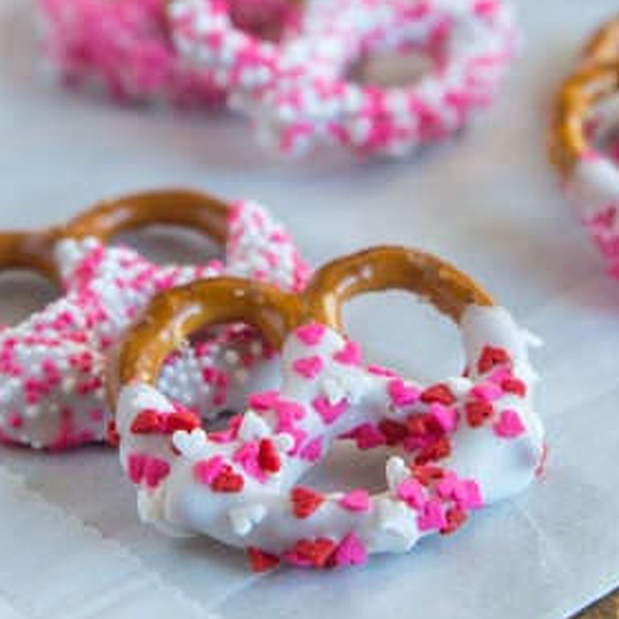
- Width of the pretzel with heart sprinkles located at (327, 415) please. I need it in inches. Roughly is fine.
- Something like 2 inches.
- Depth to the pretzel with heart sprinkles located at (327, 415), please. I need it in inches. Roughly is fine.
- It's about 19 inches away.
